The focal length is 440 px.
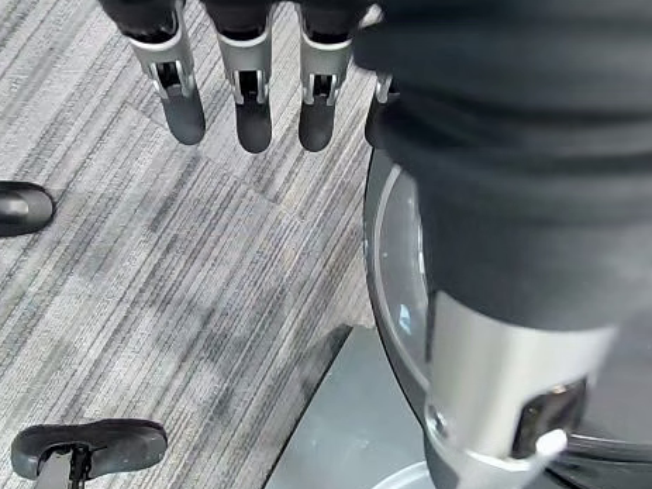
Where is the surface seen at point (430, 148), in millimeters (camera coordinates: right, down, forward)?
(15, -14, 63)

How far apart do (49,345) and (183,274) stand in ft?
0.596

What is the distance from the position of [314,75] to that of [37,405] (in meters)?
0.585

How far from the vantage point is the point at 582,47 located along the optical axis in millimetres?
47

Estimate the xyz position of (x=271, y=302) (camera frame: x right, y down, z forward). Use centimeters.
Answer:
(-8.1, 8.6, 65.2)

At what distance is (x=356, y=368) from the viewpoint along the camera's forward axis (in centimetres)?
61.8

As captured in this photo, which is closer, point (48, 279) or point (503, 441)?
point (503, 441)

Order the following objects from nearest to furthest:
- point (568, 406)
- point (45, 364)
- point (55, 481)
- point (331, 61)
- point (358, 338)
1. point (568, 406)
2. point (331, 61)
3. point (55, 481)
4. point (45, 364)
5. point (358, 338)

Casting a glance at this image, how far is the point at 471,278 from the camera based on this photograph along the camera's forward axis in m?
0.069

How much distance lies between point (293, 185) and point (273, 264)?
122mm

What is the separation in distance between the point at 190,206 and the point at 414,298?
0.346 m

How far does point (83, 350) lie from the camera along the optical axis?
21.78 inches

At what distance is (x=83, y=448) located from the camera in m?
0.527

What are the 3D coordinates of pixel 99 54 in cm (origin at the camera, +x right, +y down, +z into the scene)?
(-28.3, -23.8, 53.7)

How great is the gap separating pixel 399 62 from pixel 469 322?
4.2 centimetres

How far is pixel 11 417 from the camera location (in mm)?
526

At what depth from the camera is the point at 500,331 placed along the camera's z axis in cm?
7.0

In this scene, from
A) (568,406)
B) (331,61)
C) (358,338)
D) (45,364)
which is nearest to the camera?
(568,406)

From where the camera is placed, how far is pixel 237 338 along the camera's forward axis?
0.634 m

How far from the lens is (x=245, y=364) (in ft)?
2.108

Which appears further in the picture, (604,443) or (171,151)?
(171,151)

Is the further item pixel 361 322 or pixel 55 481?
pixel 361 322

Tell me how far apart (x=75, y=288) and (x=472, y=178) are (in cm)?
59.2
